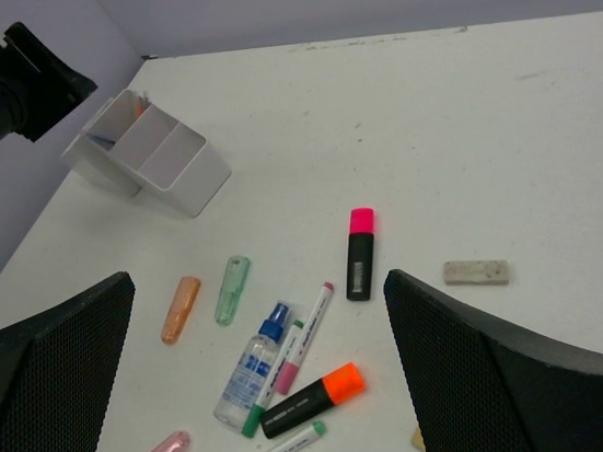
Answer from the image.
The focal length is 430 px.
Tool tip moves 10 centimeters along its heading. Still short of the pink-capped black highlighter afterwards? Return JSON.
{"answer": true}

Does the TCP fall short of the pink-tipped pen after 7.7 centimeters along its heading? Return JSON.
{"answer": true}

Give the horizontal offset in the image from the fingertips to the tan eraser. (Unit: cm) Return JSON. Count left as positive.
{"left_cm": -20}

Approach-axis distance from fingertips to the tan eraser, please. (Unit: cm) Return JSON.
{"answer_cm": 13}

